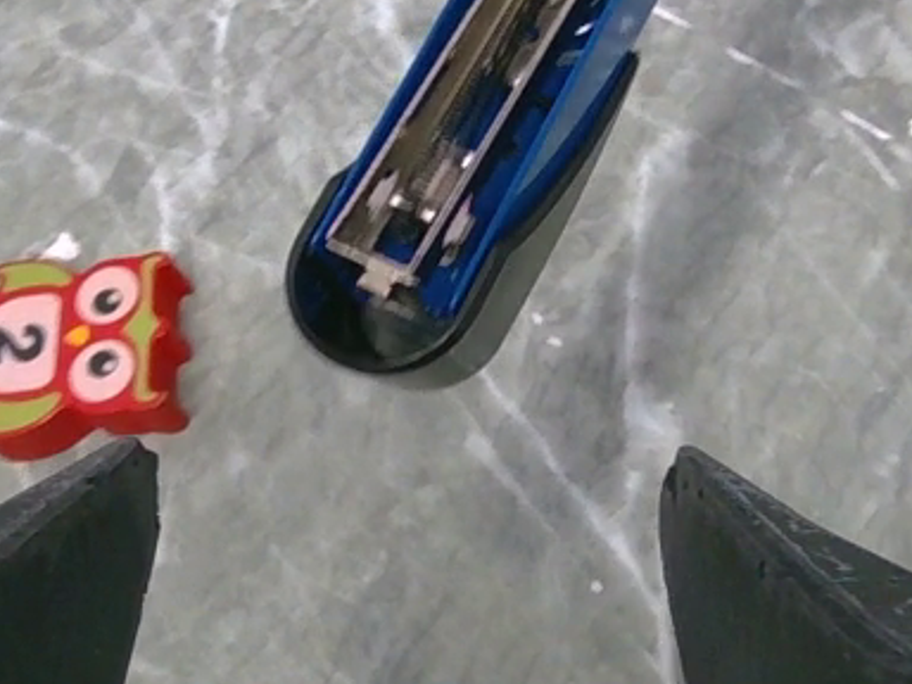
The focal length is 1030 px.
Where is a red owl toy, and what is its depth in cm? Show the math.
Position in the image: (62, 345)
Edges: (51, 261), (63, 448)
Span in pixels = sqrt((63 - 51)**2 + (448 - 261)**2) = 187 px
True span ~ 5.3 cm
Depth = focal length * true span / span in pixels = 1030 * 5.3 / 187 = 29.2 cm
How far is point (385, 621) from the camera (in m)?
0.256
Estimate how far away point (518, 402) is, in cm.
27.7
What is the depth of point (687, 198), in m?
0.297
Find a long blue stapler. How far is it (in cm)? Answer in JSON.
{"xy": [433, 226], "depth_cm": 13.0}
